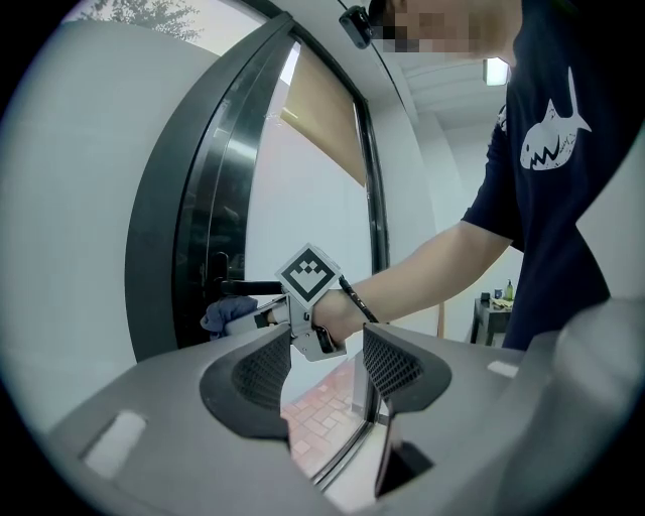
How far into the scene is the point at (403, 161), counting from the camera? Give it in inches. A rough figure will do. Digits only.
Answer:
31
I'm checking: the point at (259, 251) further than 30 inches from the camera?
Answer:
No
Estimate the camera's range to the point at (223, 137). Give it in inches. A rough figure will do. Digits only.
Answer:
8
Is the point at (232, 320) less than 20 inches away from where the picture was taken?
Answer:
Yes
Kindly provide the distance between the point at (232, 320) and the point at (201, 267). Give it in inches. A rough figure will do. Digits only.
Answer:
4
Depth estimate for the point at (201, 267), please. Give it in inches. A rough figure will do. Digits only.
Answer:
8
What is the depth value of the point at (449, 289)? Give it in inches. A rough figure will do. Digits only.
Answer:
8
